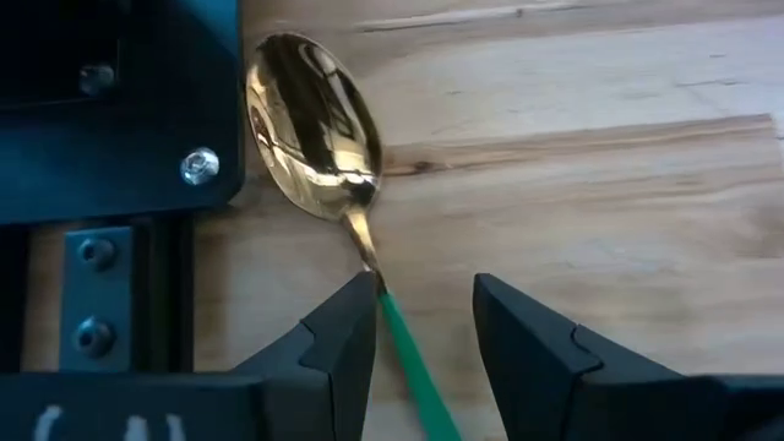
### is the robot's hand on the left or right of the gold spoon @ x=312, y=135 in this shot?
right

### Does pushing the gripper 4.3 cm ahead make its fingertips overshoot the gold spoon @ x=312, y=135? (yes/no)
Yes.

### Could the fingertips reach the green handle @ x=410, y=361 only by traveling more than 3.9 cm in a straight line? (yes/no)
No.

